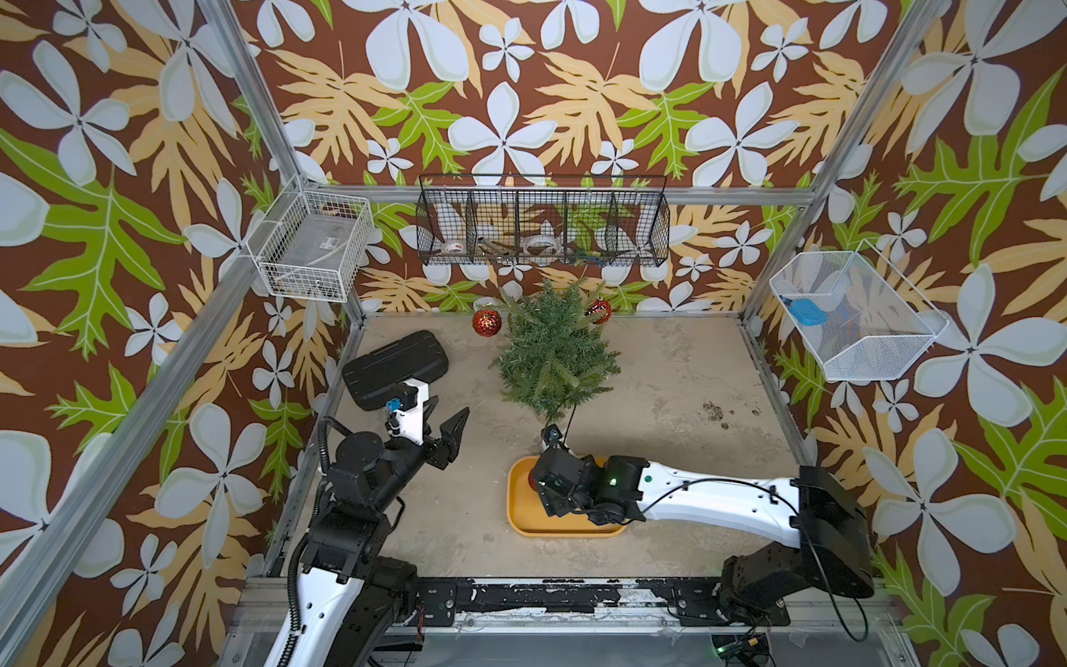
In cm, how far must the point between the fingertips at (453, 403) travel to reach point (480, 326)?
15.7
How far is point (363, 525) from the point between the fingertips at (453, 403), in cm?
23.5
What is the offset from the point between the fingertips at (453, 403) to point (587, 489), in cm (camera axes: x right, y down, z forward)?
21.4, 11.5, -9.6
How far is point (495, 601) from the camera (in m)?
0.766
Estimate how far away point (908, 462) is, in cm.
71.4
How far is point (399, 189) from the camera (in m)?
0.952
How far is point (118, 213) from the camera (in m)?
0.534
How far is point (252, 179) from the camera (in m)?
0.799
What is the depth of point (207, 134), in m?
0.688
